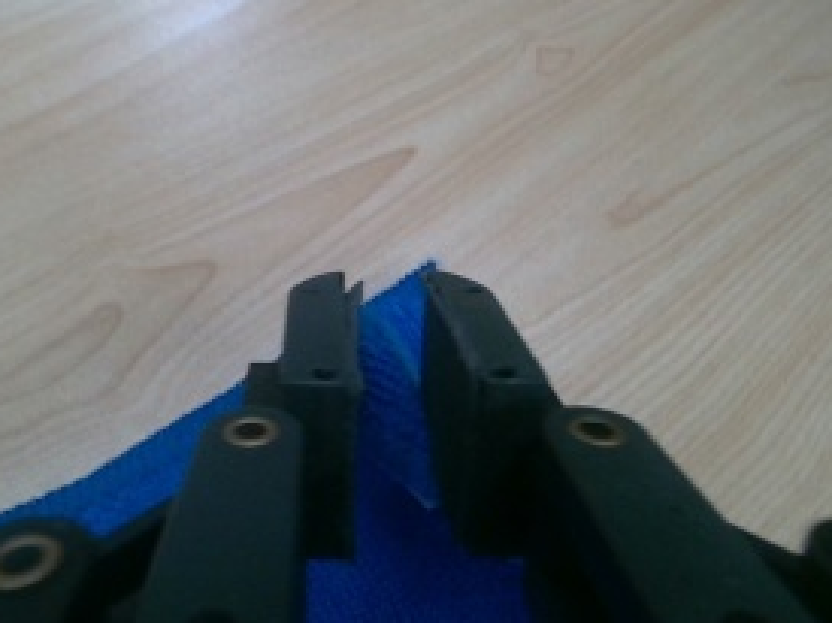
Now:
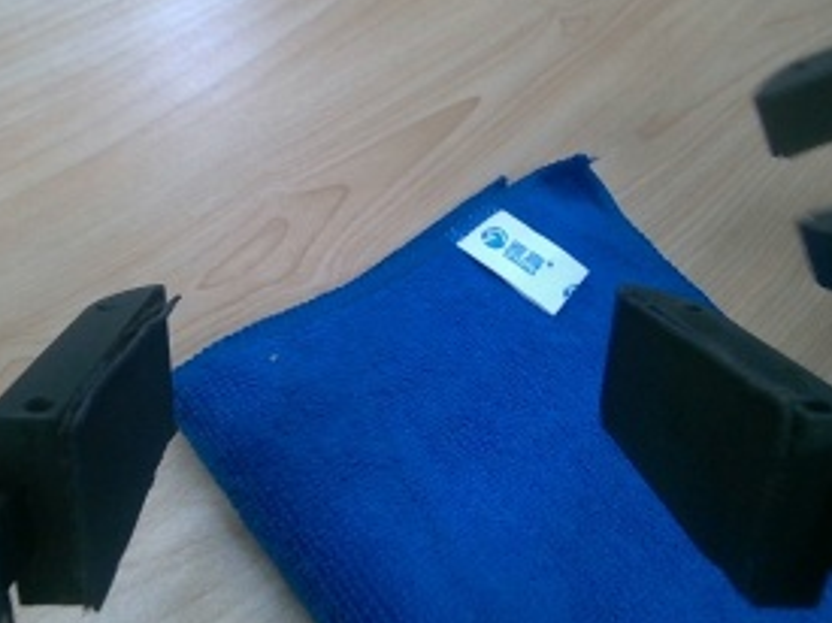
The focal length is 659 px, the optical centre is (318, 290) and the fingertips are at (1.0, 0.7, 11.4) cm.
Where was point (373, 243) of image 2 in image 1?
[233, 353]
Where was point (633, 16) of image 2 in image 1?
[627, 55]
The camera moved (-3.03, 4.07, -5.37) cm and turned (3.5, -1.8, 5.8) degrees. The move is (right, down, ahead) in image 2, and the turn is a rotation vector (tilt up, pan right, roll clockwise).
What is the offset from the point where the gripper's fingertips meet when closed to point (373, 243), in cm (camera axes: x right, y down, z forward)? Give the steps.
Same point in image 1: (233, 353)
Lens distortion: small
With the camera's turn undone = (233, 353) rotated by (-3.5, 1.8, -5.8) degrees = (262, 401)
Disparity in y = 401 - 243 = 158 px
Pixels from centre = 401 - 290 = 111 px
Depth = (focal length * move down - pixels from centre * move ahead) / disparity = (659 * 4.07 - 111 * (-5.37)) / 158 = (2682.13 - (-596.07)) / 158 = 3278.2 / 158 = 20.7 cm
Right of the camera = (x - centre x) * depth / focal length = (373 - 318) * 20.7 / 659 = 1.7 cm
Down from the camera = (y - centre y) * depth / focal length = (243 - 290) * 20.7 / 659 = -1.5 cm
From the fingertips = (right, down, depth) - fingertips = (1.7, -1.5, 20.7) - (1.0, 0.7, 11.4) = (0.7, -2.2, 9.3) cm
Between the fingers? no
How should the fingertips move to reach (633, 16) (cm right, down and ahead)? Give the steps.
Same point in image 1: (627, 55)
Lens distortion: small
With the camera's turn undone = (627, 55) rotated by (-3.5, 1.8, -5.8) degrees = (622, 66)
Disparity in y = 66 - 16 = 50 px
Pixels from centre = 66 - 290 = -224 px
Depth = (focal length * move down - pixels from centre * move ahead) / disparity = (659 * 4.07 - (-224) * (-5.37)) / 50 = (2682.13 - 1202.88) / 50 = 1479.25 / 50 = 29.6 cm
Right of the camera ≈ 14.3 cm
Down from the camera ≈ -12.4 cm
From the fingertips = (right, down, depth) - fingertips = (14.3, -12.4, 29.6) - (1.0, 0.7, 11.4) = (13.3, -13.1, 18.2) cm
Between the fingers? no
